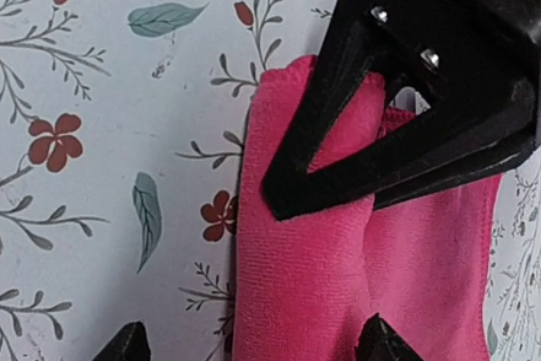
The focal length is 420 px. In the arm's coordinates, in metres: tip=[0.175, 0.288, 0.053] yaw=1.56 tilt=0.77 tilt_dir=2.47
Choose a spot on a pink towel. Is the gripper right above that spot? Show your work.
Pink towel: pixel (315, 274)
Where the gripper would land: (182, 298)
Gap right in the image ≈ 0.025 m
Gap up in the image ≈ 0.013 m
Image right, in the arm's axes = (cos(yaw), sin(yaw)) = (cos(1.56), sin(1.56)) = (0.011, 1.000)
Image up, in the arm's axes = (-sin(yaw), cos(yaw)) = (-1.000, 0.011)
Move = gap right × image right + gap up × image up = 0.025 × (0.011, 1.000) + 0.013 × (-1.000, 0.011) = (-0.013, 0.025) m
Target = tip + move = (0.175, 0.288) + (-0.013, 0.025) = (0.162, 0.313) m
Distance to move = √((-0.013)² + 0.025²) = 0.028 m
Lined up (within 0.02 m)? 0.028 ≥ 0.02, so no
